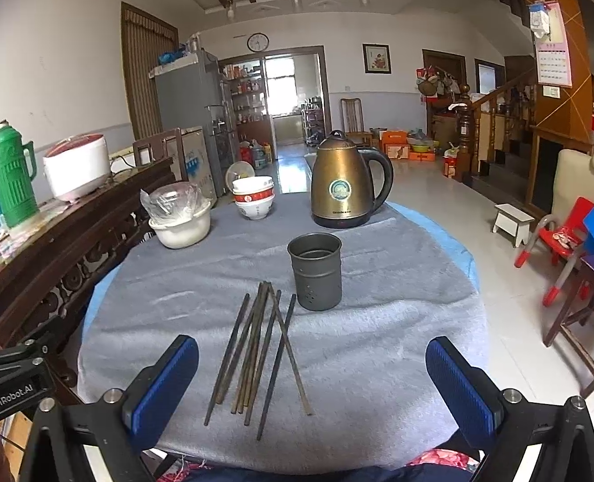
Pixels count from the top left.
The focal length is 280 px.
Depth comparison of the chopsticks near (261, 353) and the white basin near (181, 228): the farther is the white basin.
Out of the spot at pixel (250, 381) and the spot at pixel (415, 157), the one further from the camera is the spot at pixel (415, 157).
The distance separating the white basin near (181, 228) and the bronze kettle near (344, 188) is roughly four hundred thirteen millimetres.
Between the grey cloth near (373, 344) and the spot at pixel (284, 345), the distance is one hundred twenty-three millimetres.
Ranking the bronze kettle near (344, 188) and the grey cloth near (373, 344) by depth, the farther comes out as the bronze kettle.
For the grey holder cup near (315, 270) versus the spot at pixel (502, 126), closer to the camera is the grey holder cup near (315, 270).
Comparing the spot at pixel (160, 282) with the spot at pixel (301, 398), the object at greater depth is the spot at pixel (160, 282).
